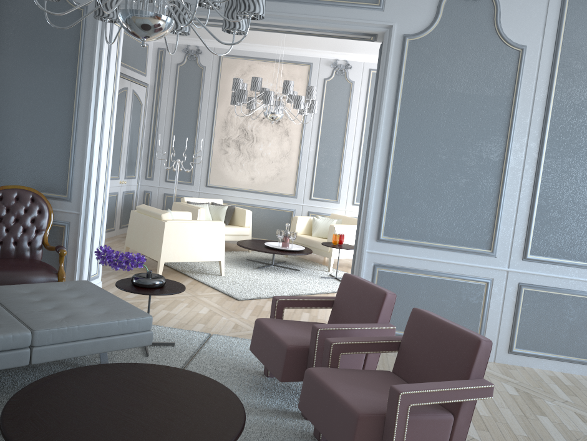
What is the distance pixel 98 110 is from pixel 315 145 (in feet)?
12.8

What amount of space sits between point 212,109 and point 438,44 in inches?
174

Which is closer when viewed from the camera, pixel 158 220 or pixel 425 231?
pixel 425 231

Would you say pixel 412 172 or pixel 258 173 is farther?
pixel 258 173

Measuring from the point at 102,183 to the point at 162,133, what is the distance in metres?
3.58

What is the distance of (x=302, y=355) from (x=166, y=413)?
31.2 inches

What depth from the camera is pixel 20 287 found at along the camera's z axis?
3.05 metres

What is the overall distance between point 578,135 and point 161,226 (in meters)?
3.52

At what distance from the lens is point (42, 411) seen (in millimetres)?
1984

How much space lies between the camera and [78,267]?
4172 mm

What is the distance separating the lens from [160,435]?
1.93 metres

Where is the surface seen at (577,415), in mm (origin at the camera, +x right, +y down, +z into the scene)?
(1601, 1097, 3170)

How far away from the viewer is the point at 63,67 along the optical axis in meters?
4.04

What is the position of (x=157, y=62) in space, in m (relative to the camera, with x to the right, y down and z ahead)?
(-1.89, -2.19, 7.62)

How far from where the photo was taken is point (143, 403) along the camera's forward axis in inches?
84.3

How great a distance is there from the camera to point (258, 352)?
2.93 metres

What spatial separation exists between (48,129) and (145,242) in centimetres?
162

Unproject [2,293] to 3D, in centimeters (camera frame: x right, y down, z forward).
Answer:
(-152, 38, 288)

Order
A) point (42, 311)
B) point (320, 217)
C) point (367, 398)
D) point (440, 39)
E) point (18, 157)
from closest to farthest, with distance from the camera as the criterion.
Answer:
point (367, 398) → point (42, 311) → point (440, 39) → point (18, 157) → point (320, 217)

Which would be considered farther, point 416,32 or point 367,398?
point 416,32

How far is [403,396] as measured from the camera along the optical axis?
199 centimetres

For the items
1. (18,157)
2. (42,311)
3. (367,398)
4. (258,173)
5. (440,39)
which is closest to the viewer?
(367,398)

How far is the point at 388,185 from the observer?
3883 millimetres
